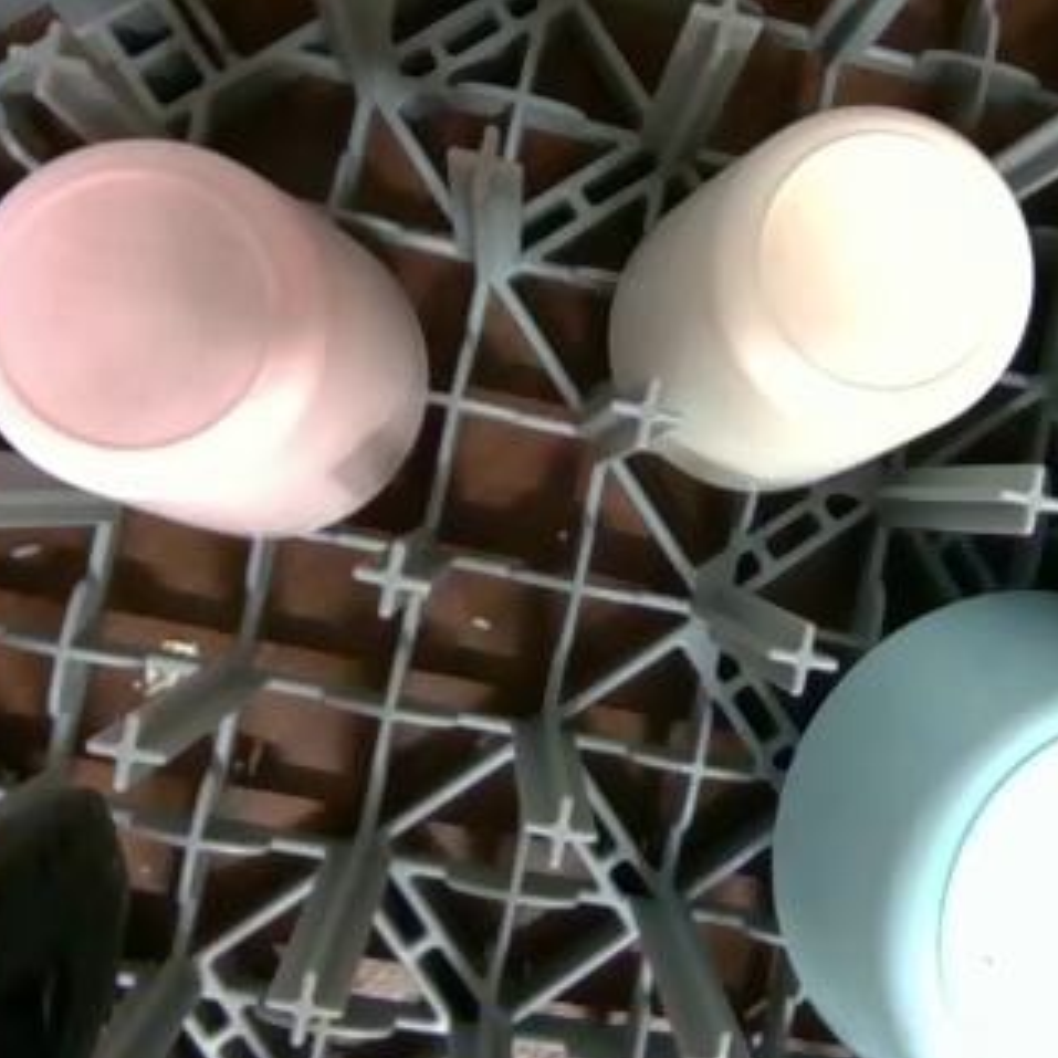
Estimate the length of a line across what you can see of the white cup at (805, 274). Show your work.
Real span ≈ 5.5 cm
Opposite edges: (741, 163), (902, 441)
Span in pixels = √((902 − 741)² + (441 − 163)²) = 321 px
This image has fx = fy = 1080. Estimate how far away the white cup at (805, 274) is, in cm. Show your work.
Distance from the camera = focal length × real span ÷ span in pixels = 1080 × 5.5 ÷ 321 = 18.5 cm
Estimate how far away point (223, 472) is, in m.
0.17
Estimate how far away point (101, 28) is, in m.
0.26
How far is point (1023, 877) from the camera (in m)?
0.20
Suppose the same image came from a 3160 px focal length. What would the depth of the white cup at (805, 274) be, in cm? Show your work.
Distance from the camera = focal length × real span ÷ span in pixels = 3160 × 5.5 ÷ 321 = 54.1 cm
